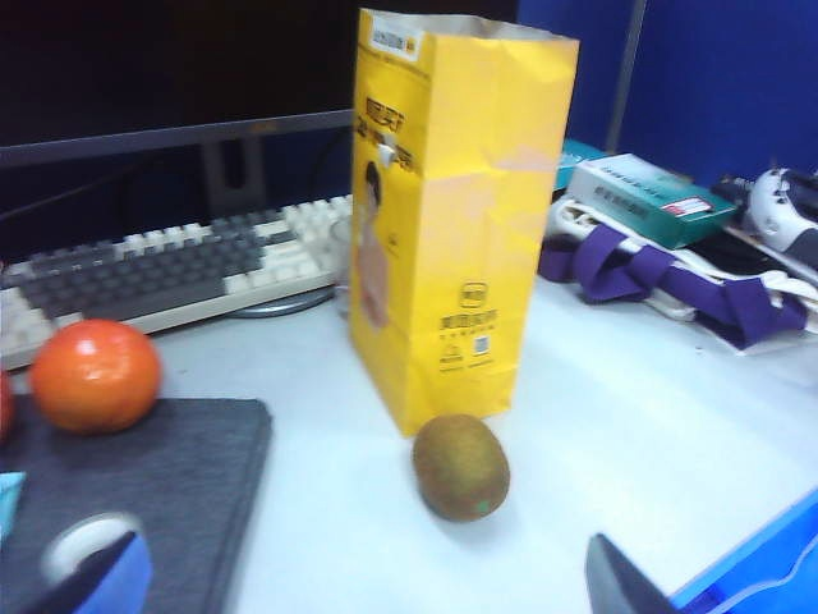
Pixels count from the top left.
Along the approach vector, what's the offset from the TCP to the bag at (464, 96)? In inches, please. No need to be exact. 11
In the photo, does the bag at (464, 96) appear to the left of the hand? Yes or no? No
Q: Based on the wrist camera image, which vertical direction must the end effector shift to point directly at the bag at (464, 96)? up
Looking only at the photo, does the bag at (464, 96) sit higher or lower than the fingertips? Higher
